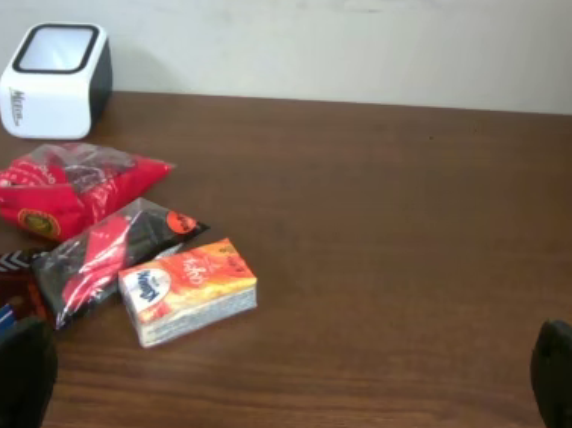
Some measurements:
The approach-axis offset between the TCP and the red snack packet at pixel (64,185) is 24.0 centimetres.
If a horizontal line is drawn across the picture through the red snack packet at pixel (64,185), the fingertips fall below it.
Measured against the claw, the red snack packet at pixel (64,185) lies left.
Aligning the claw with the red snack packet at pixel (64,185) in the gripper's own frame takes 16.4 centimetres to the left and 8.9 centimetres down.
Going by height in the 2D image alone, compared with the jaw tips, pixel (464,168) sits higher.
